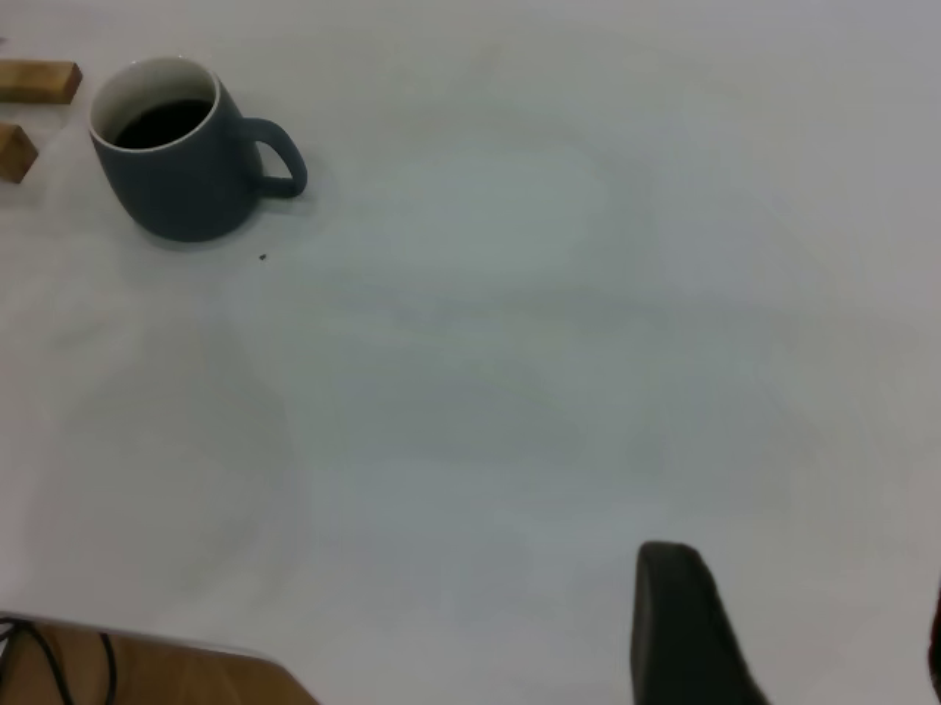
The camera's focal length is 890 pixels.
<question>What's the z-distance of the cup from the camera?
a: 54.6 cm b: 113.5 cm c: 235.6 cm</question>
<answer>a: 54.6 cm</answer>
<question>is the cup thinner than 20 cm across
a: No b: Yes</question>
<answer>b: Yes</answer>
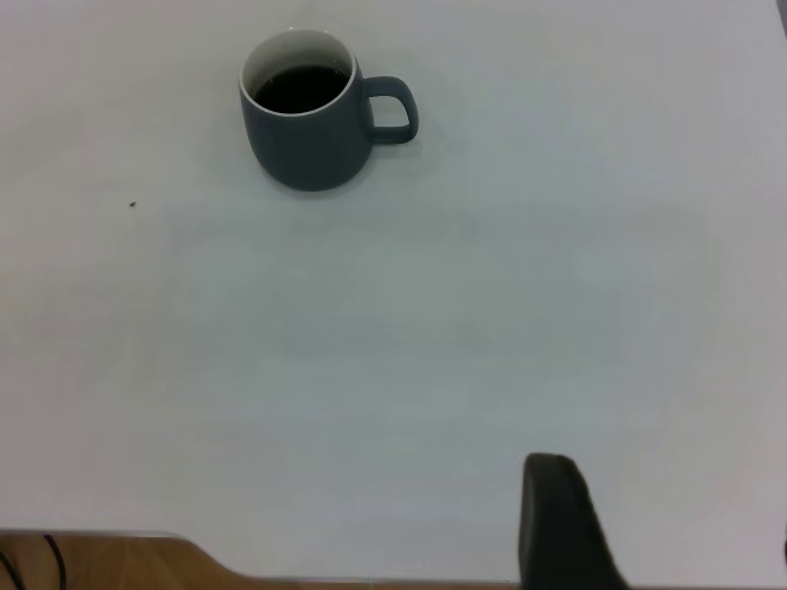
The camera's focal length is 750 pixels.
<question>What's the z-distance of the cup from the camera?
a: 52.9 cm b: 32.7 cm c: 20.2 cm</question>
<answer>a: 52.9 cm</answer>
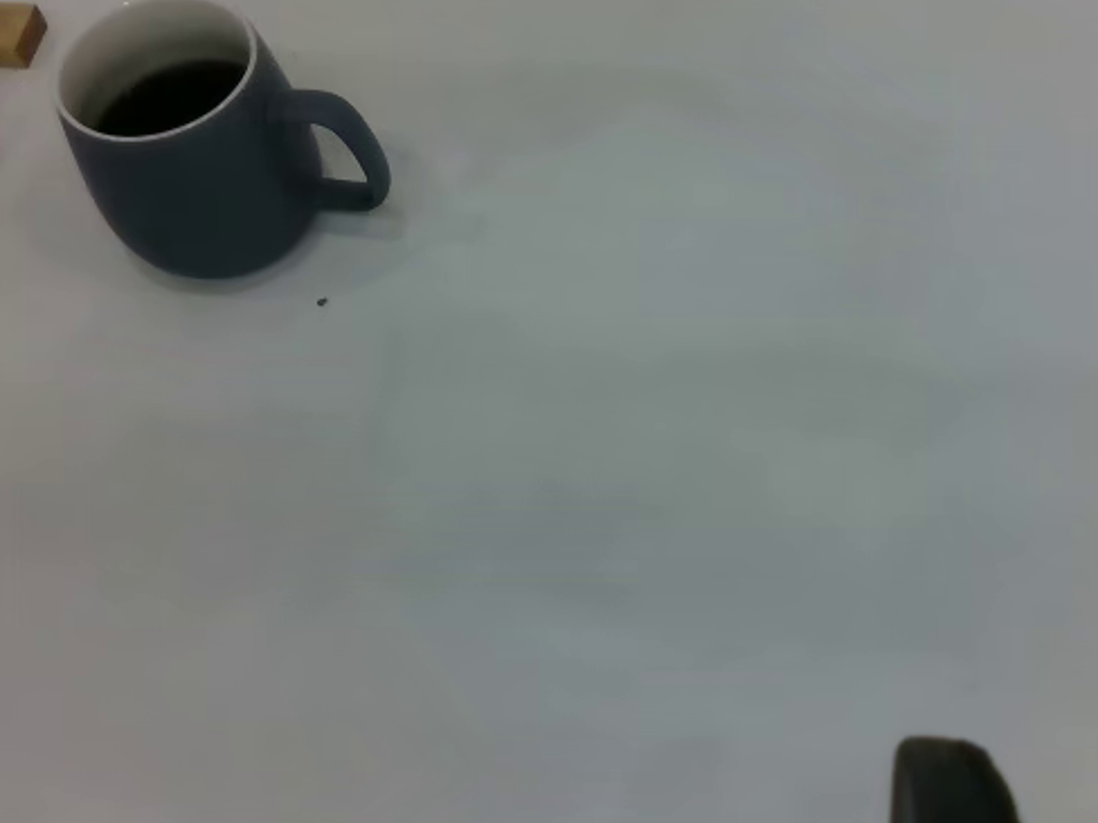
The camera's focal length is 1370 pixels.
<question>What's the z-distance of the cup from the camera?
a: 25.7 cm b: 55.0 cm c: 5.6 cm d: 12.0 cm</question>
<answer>b: 55.0 cm</answer>
